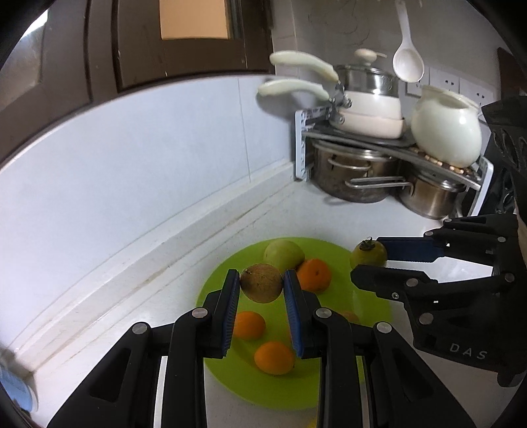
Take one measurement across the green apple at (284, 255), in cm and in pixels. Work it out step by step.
Real size ≈ 4.3 cm
Edge pixels: (268, 245), (298, 265)
Apparent size = √((298 - 268)² + (265 - 245)²) = 36 px
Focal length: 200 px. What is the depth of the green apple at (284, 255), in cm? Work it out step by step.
Distance from the camera = focal length · real size / apparent size = 200 · 4.3 / 36 = 23.9 cm
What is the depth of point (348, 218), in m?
0.35
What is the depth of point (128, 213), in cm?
22.6
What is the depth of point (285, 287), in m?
0.11
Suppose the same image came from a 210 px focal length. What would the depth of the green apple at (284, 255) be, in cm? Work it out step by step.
Distance from the camera = focal length · real size / apparent size = 210 · 4.3 / 36 = 25.1 cm
